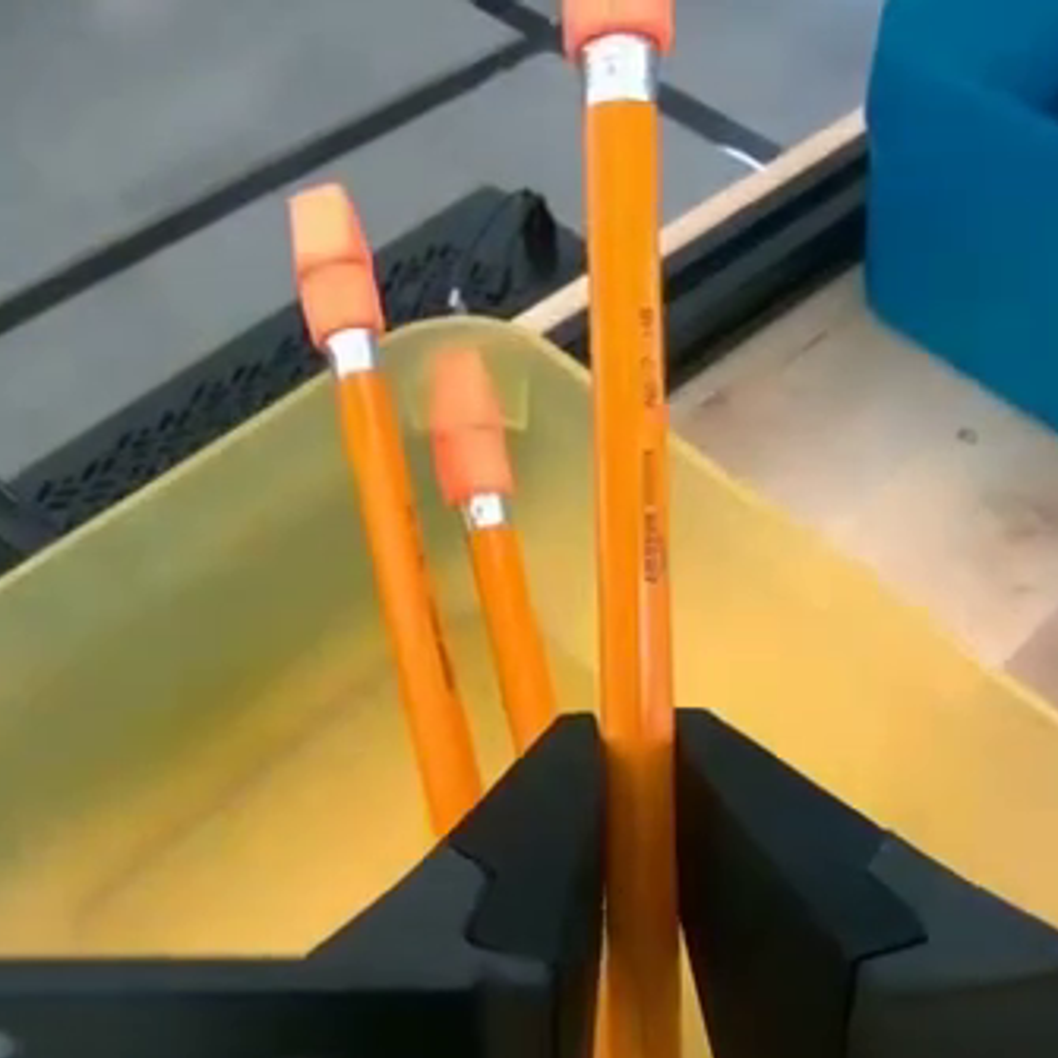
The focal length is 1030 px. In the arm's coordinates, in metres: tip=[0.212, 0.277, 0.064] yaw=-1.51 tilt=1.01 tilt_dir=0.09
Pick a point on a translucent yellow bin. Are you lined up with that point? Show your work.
Translucent yellow bin: at (99, 778)
Going straight down, the gripper lands at: (629, 756)
Error right in the picture ≈ -0.083 m
Error up in the picture ≈ 0.023 m (measured in the arm's xy plane; from this camera angle, the point appears below the landing spot)
Picture right, in the arm's axes = (cos(yaw), sin(yaw)) = (cos(-1.51), sin(-1.51)) = (0.061, -0.998)
Picture up, in the arm's axes = (-sin(yaw), cos(yaw)) = (0.998, 0.061)
Move = error right × picture right + error up × picture up = -0.083 × (0.061, -0.998) + 0.023 × (0.998, 0.061) = (0.018, 0.084) m
Goal = tip + move = (0.212, 0.277) + (0.018, 0.084) = (0.230, 0.361) m
Length of the move = √(0.018² + 0.084²) = 0.086 m
Lined up (within 0.02 m)? 0.086 ≥ 0.02, so no
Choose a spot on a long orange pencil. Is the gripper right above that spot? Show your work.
Long orange pencil: at (330, 251)
Going straight down, the gripper lands at: (629, 756)
Error right in the picture ≈ -0.038 m
Error up in the picture ≈ 0.073 m
Picture right, in the arm's axes = (cos(yaw), sin(yaw)) = (cos(-1.51), sin(-1.51)) = (0.061, -0.998)
Picture up, in the arm's axes = (-sin(yaw), cos(yaw)) = (0.998, 0.061)
Move = error right × picture right + error up × picture up = -0.038 × (0.061, -0.998) + 0.073 × (0.998, 0.061) = (0.071, 0.042) m
Goal = tip + move = (0.212, 0.277) + (0.071, 0.042) = (0.283, 0.319) m
Length of the move = √(0.071² + 0.042²) = 0.082 m
Lined up (within 0.02 m)? 0.082 ≥ 0.02, so no
